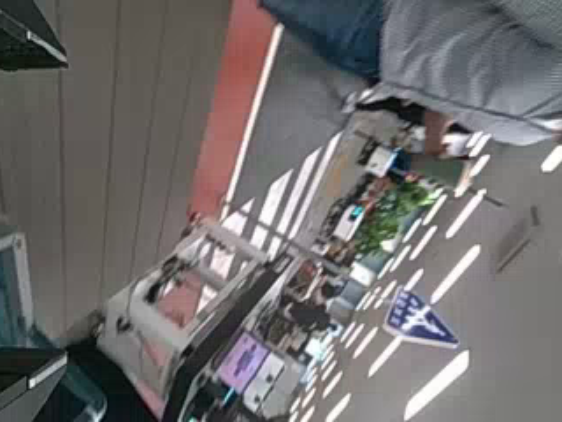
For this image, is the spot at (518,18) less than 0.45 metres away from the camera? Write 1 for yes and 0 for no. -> 0
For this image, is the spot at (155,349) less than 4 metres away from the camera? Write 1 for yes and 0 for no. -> 1
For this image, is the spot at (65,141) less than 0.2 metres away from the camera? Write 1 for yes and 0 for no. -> 0
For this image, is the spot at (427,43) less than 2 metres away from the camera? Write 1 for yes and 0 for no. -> 1
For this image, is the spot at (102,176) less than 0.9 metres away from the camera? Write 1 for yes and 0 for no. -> 1
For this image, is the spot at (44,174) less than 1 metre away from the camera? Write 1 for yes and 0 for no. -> 1
